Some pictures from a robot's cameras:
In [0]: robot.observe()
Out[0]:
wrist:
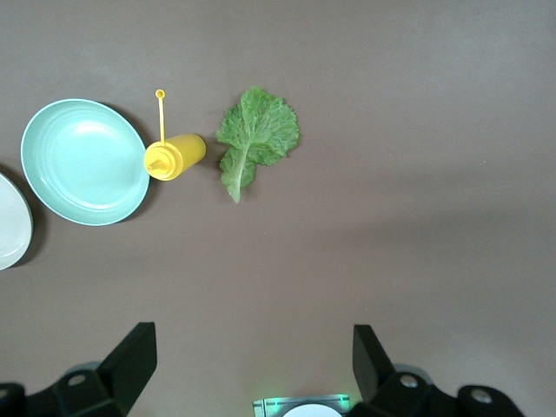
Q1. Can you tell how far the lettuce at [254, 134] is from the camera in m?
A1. 0.511

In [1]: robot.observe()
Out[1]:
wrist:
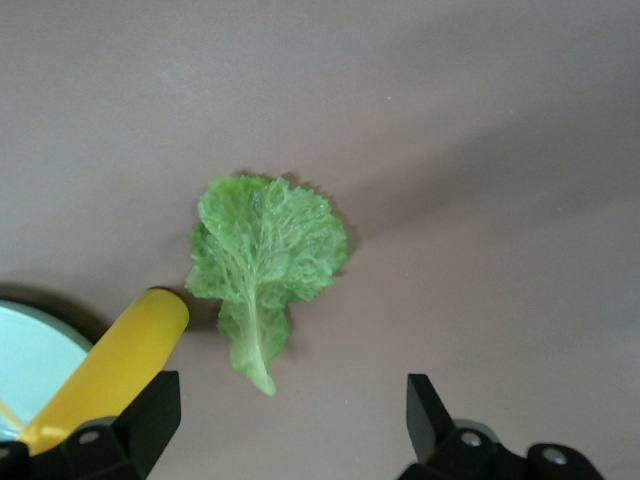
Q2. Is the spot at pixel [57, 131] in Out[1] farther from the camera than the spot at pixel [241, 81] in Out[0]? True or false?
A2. false

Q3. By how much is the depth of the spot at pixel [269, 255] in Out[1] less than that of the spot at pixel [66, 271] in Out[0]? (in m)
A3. 0.322

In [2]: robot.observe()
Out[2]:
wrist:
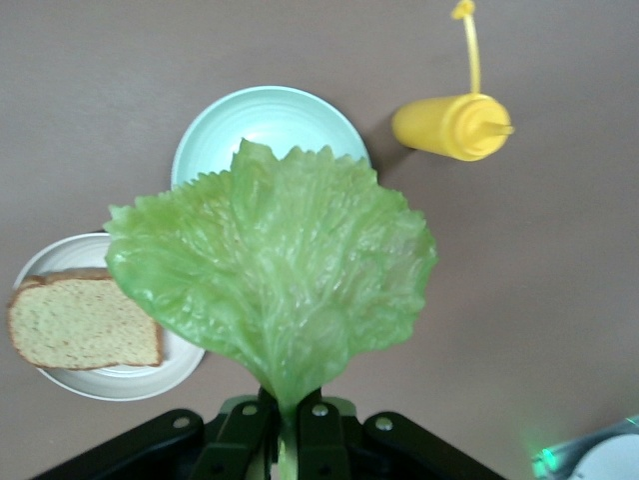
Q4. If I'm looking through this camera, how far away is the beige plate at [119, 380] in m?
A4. 0.438

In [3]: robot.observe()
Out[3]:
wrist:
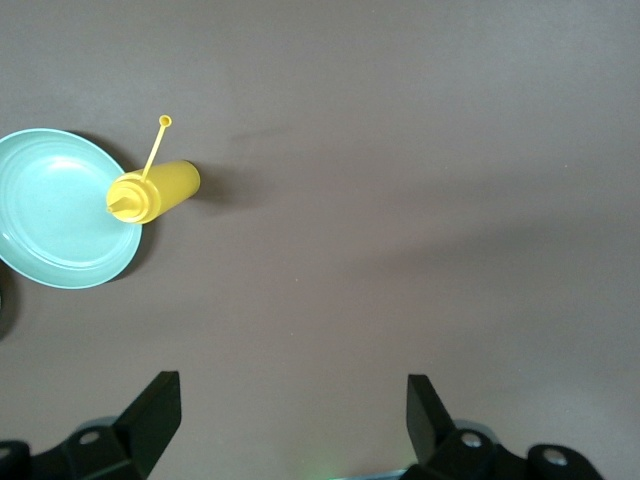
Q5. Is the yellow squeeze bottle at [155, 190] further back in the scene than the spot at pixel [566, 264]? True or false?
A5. false

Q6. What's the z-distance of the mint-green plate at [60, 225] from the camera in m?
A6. 0.491

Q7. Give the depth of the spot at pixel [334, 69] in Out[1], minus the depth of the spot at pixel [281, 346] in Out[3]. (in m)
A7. -0.315

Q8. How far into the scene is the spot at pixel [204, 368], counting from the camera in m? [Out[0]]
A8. 0.664

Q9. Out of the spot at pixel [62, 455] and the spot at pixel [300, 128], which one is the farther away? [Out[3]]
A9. spot at pixel [300, 128]

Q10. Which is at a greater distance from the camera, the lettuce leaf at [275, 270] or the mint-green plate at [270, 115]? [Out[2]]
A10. mint-green plate

